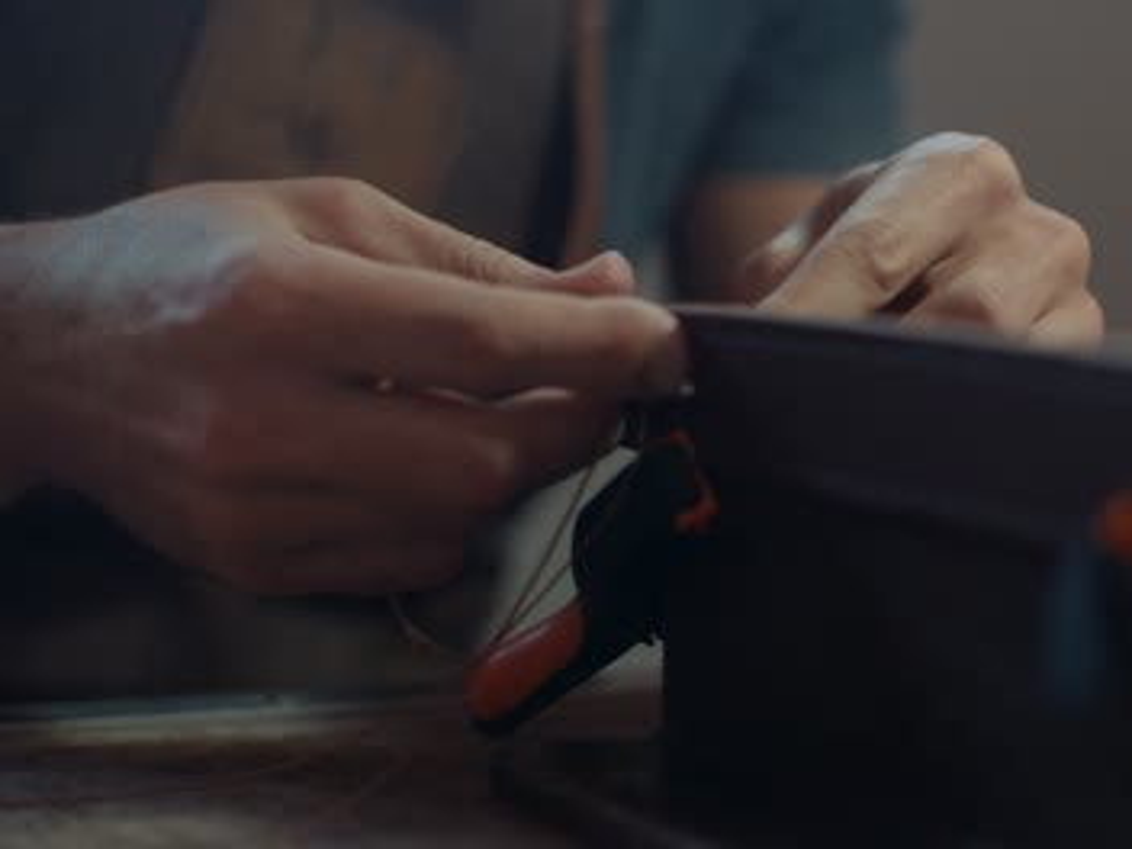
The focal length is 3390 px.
Input: What depth would a depth sensor at the camera report for the red and black object at (602, 583)?
Output: about 0.799 metres
